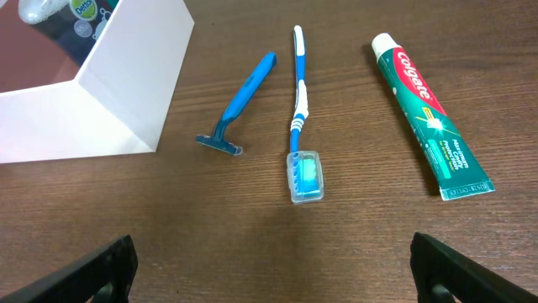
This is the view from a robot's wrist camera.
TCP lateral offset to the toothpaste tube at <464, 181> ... Right: 0.12 metres.
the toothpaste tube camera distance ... 0.17 metres.
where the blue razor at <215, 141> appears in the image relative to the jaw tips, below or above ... Above.
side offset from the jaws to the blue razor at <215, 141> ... Left: 0.04 metres.
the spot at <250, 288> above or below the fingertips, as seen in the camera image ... Below.
